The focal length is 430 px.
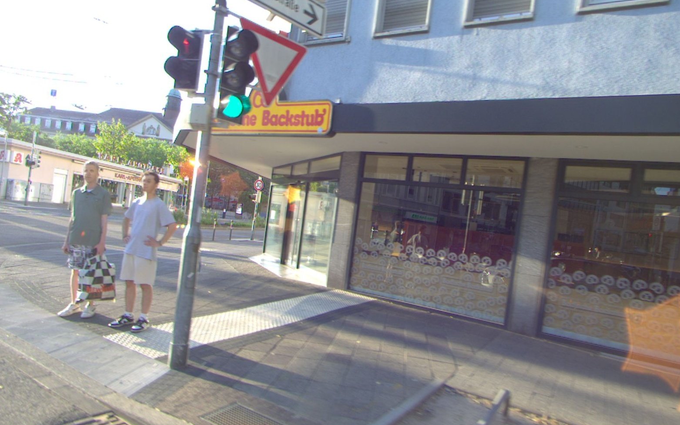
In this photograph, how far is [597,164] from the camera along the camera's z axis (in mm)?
6306

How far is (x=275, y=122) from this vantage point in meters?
7.42

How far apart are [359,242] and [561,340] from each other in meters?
3.96

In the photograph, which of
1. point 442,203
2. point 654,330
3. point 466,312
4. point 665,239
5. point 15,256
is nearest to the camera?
point 654,330

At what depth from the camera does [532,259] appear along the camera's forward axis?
6.63 m

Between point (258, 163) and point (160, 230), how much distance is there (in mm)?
8276

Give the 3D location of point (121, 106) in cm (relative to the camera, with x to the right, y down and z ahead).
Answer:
(-1105, -515, 2249)

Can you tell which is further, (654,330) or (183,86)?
(654,330)

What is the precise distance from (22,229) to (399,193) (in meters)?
13.6

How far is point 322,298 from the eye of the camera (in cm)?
762

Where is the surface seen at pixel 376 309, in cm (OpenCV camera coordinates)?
(61, 158, 712)

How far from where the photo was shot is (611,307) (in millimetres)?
6076

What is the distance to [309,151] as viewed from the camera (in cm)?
918

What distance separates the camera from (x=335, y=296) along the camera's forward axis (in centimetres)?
786

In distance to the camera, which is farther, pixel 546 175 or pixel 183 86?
pixel 546 175

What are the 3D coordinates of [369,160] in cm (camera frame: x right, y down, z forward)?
(61, -101, 876)

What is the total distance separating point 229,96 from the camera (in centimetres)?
391

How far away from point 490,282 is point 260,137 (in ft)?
16.0

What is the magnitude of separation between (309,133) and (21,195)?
32591mm

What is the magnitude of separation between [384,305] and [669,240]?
1217 cm

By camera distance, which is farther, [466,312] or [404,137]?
[466,312]

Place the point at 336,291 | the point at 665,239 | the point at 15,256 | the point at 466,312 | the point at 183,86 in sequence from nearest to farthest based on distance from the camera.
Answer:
the point at 183,86 < the point at 466,312 < the point at 336,291 < the point at 15,256 < the point at 665,239

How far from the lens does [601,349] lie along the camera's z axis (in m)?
5.99
